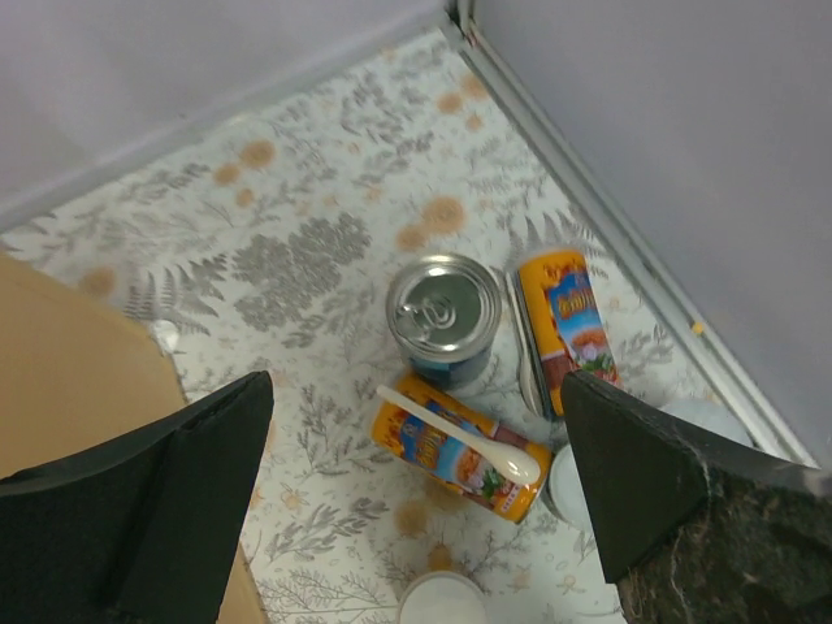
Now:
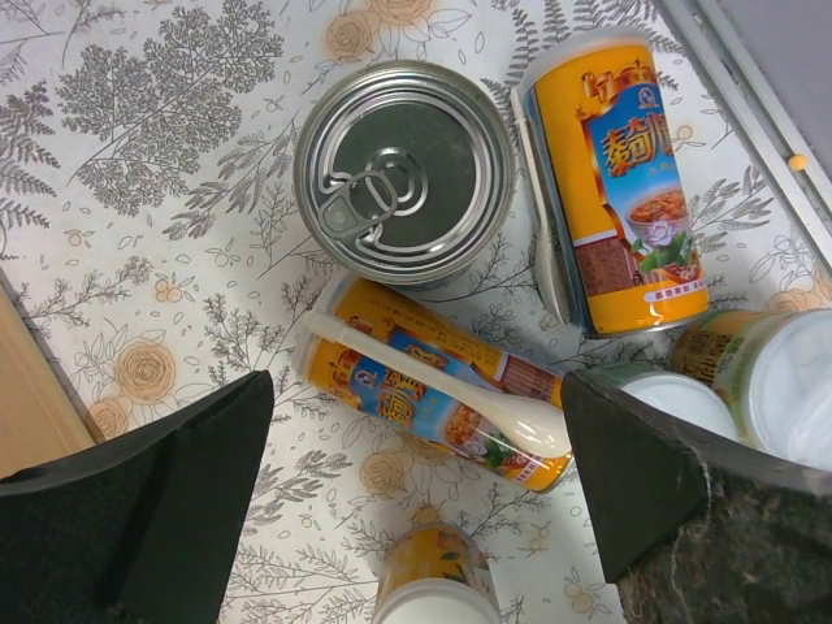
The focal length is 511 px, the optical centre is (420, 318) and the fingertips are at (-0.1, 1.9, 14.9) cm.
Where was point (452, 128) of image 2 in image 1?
[470, 286]
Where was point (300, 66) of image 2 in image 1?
[380, 252]
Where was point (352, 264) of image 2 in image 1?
[412, 351]
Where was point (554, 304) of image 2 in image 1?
[531, 402]
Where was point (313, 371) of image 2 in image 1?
[375, 428]
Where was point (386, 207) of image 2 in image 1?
[433, 323]
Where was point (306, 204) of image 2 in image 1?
[390, 318]
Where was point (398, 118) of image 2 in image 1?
[442, 280]
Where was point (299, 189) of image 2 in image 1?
[388, 311]
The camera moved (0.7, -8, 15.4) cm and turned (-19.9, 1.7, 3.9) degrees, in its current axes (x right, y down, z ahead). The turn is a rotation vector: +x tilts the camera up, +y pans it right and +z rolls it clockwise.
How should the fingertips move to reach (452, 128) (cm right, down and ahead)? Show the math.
In image 1: (470, 286)
Lens distortion: small, but the shift is too small to rely on once the turn is undone
Depth ≈ 19.6 cm
Right of the camera = (x − centre x) × depth / focal length = (452 − 420) × 19.6 / 511 = 1.2 cm
Down from the camera = (y − centre y) × depth / focal length = (128 − 318) × 19.6 / 511 = -7.3 cm
Offset = (right, down, depth) − fingertips = (1.2, -7.3, 19.6) − (-0.1, 1.9, 14.9) = (1.3, -9.2, 4.7) cm
Between the fingers? no
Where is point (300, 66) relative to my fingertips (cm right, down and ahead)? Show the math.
In image 1: (380, 252)
Lens distortion: small
Without the rotation = (380, 252) rotated by (19.9, -1.7, -3.9) degrees = (348, 58)
Disparity in x = 348 − 300 = 48 px
Pixels from centre = 348 − 420 = -72 px
Depth = (focal length × move right − pixels from centre × move ahead) / disparity = (511 × 0.7 − (-72) × 15.4) / 48 = (357.7 − (-1108.8)) / 48 = 1466.5 / 48 = 30.6 cm
Right of the camera = (x − centre x) × depth / focal length = (300 − 420) × 30.6 / 511 = -7.2 cm
Down from the camera = (y − centre y) × depth / focal length = (66 − 318) × 30.6 / 511 = -15.1 cm
Offset = (right, down, depth) − fingertips = (-7.2, -15.1, 30.6) − (-0.1, 1.9, 14.9) = (-7.1, -17.0, 15.7) cm
Between the fingers? no
